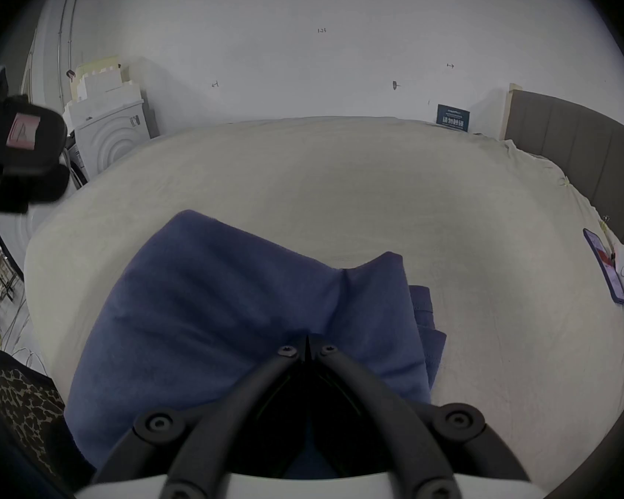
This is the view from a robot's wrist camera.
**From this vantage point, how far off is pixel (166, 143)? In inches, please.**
28.8in

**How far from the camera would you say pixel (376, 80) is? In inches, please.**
29.3in

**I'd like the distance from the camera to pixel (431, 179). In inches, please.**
10.9in

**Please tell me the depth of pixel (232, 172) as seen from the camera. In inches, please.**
12.9in

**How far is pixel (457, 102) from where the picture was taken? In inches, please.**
26.9in

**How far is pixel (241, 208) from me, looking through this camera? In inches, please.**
9.5in

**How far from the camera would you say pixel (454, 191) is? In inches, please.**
9.9in

